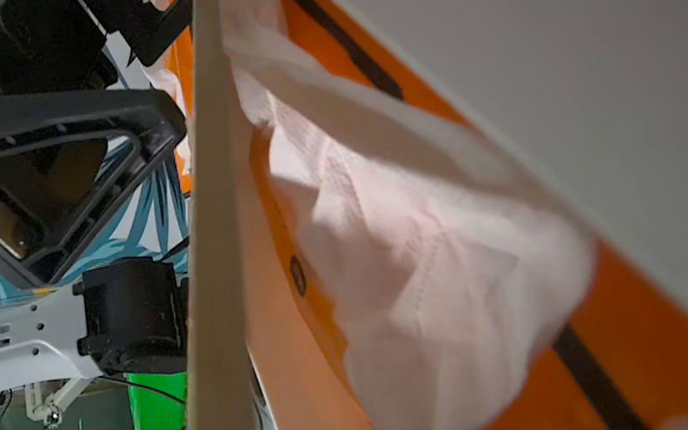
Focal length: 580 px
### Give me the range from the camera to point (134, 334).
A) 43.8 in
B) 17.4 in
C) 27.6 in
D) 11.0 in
B

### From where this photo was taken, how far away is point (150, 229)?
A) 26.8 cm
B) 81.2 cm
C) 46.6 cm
B

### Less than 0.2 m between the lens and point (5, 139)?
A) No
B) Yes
B

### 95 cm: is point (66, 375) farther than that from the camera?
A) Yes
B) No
B

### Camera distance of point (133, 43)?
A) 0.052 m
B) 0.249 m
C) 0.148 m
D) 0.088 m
B

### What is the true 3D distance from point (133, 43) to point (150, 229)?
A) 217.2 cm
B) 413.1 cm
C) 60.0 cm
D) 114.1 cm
C

